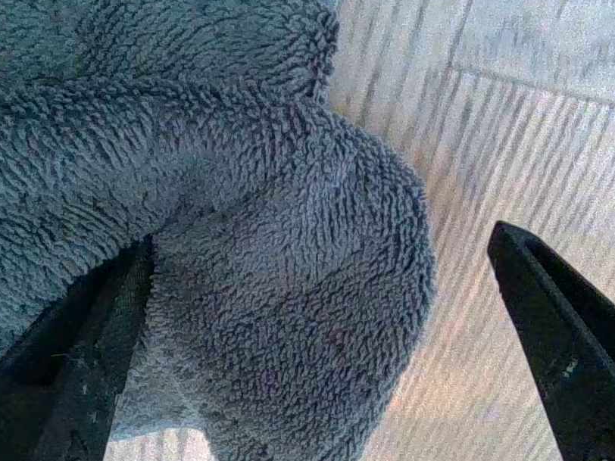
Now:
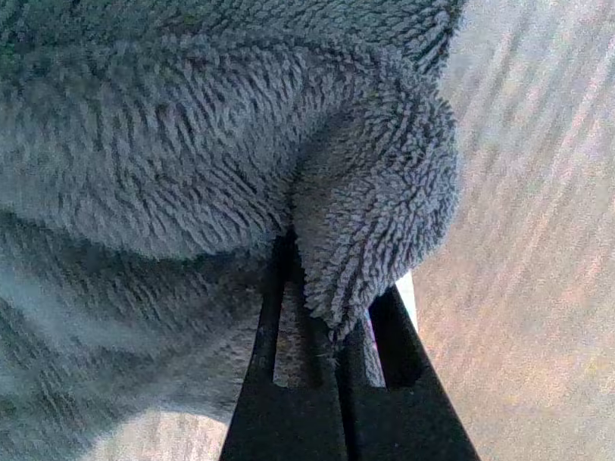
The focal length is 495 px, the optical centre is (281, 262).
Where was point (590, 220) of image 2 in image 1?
[464, 248]
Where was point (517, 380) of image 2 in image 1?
[417, 396]
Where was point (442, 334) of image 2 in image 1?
hidden
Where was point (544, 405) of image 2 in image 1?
[446, 417]
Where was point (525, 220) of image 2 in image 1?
hidden
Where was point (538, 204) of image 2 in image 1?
hidden
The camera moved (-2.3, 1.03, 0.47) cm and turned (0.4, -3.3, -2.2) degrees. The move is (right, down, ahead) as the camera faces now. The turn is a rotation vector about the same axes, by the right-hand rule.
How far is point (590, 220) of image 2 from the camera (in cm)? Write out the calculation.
Match in image 1: (464, 248)
Lens distortion: small
With the camera's turn undone = (464, 248) rotated by (-0.4, 3.3, 2.2) degrees = (497, 259)
Disparity in x = 497 - 590 = -93 px
Pixels from centre = 497 - 281 = 216 px
Depth = (focal length * move right - pixels from centre * move ahead) / disparity = (495 * (-2.3) - 216 * 0.47) / (-93) = (-1138.5 - 101.52) / (-93) = -1240.02 / (-93) = 13.3 cm
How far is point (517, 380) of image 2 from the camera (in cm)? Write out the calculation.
Match in image 1: (417, 396)
Lens distortion: small
With the camera's turn undone = (417, 396) rotated by (-0.4, 3.3, 2.2) degrees = (443, 408)
Disparity in x = 443 - 517 = -74 px
Pixels from centre = 443 - 281 = 162 px
Depth = (focal length * move right - pixels from centre * move ahead) / disparity = (495 * (-2.3) - 162 * 0.47) / (-74) = (-1138.5 - 76.14) / (-74) = -1214.64 / (-74) = 16.4 cm
